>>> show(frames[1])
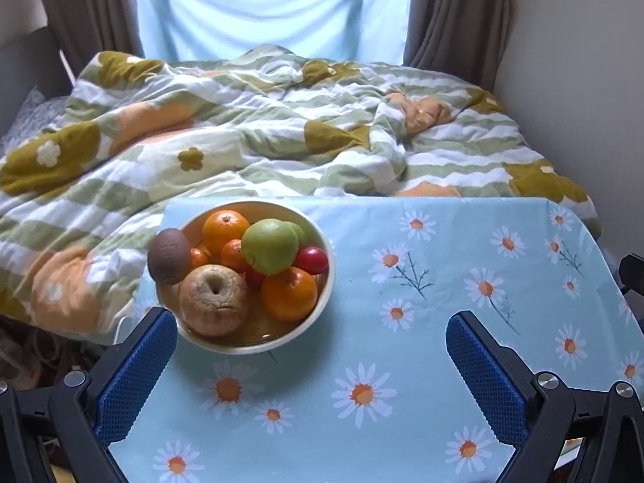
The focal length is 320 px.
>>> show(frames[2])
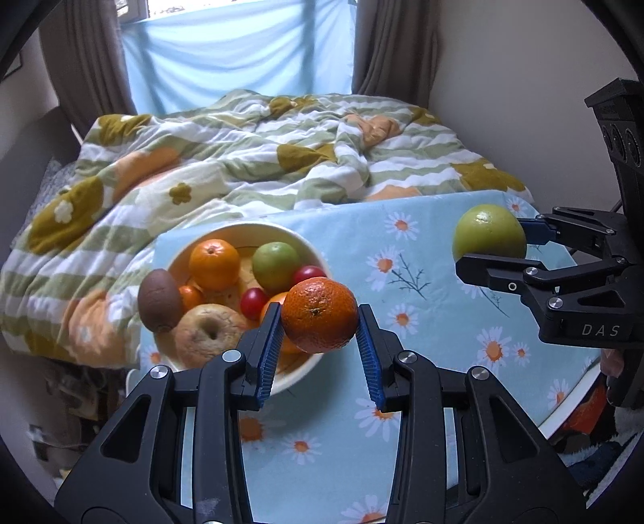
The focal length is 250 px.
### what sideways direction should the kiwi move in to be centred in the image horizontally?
right

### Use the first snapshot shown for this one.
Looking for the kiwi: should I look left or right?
left

